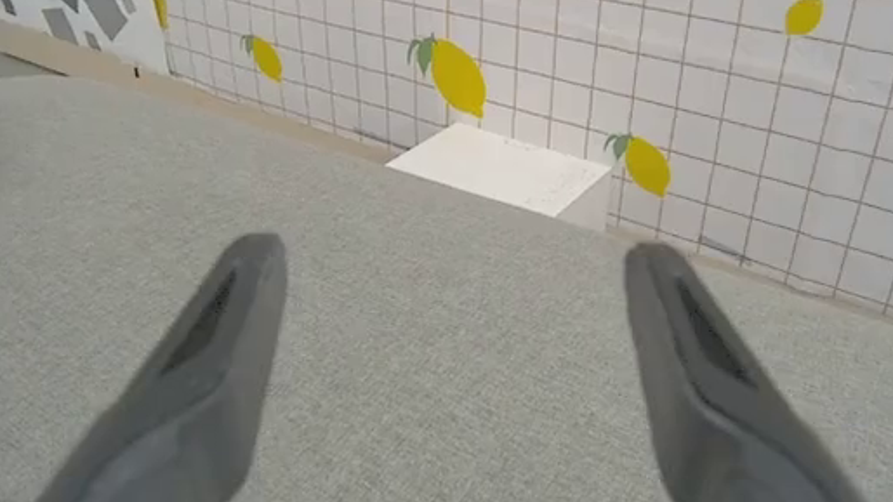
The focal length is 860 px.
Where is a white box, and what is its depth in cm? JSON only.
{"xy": [542, 181], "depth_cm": 91.7}
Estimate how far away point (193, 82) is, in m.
1.325
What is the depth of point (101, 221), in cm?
43.9
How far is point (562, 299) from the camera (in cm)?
37.6
